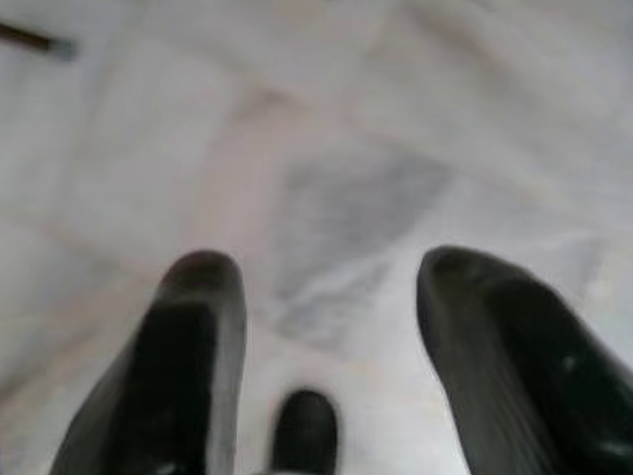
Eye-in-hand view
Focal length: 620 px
Input: Let me know whether the spot at column 120, row 263 is farther from the camera than 40 centimeters. Reply YES or NO.
Output: YES.
Input: I'd like the distance from the camera to the spot at column 289, row 377. Roughly is fine.
Output: Roughly 66 centimeters.
Input: Say the depth of the spot at column 82, row 129. Roughly is fine.
Output: Roughly 72 centimeters.
Input: how far the spot at column 120, row 263 from the spot at column 581, row 156
Roughly is fine.
Output: Roughly 52 centimeters.
Input: In three-dimensional space, how far apart are the spot at column 569, row 234 and the spot at column 82, row 129? Roughly is fine.
Output: Roughly 57 centimeters.
Input: How far into the scene is the spot at column 83, row 13, counting from the camera? Roughly is fine.
Output: Roughly 78 centimeters.
